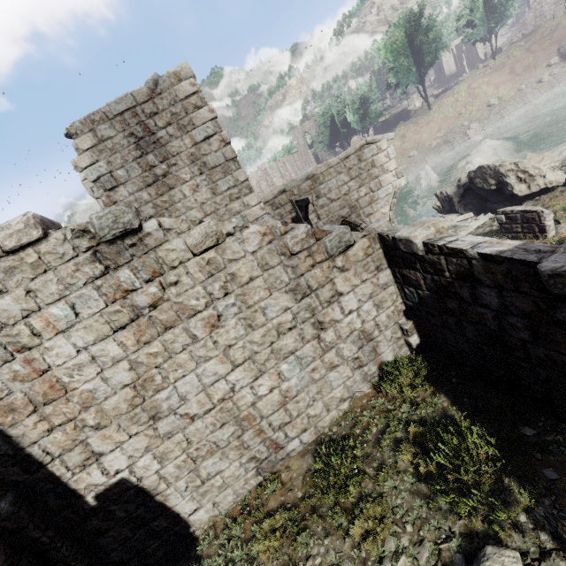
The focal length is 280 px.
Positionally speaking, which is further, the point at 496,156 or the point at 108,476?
the point at 496,156

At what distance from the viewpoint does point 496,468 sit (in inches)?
166

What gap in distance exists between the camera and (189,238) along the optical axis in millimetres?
5164

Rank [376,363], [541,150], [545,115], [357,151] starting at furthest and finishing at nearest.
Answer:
1. [545,115]
2. [541,150]
3. [357,151]
4. [376,363]

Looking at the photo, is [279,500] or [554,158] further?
[554,158]

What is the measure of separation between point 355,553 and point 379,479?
44.7 inches

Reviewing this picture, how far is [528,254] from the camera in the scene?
3.86m

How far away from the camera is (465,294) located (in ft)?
16.5

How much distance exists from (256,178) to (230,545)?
36.9 metres

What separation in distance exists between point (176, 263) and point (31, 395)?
3.28 meters

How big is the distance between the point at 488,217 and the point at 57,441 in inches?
582

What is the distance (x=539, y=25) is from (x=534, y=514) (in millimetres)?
65125

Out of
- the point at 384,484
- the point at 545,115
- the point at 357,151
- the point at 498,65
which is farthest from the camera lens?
the point at 498,65

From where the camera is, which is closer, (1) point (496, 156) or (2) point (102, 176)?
(2) point (102, 176)

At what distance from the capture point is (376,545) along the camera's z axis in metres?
4.37

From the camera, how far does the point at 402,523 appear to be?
454cm

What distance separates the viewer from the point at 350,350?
22.1 ft

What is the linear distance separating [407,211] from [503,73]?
91.4 feet

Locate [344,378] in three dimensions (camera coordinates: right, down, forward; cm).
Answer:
(148, 228, 680)

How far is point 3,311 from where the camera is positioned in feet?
14.9

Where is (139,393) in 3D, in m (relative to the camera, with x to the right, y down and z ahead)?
(-2.72, 2.08, 5.36)

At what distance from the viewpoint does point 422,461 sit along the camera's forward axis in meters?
4.91

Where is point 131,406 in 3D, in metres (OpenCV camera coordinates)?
(-2.87, 2.33, 5.35)
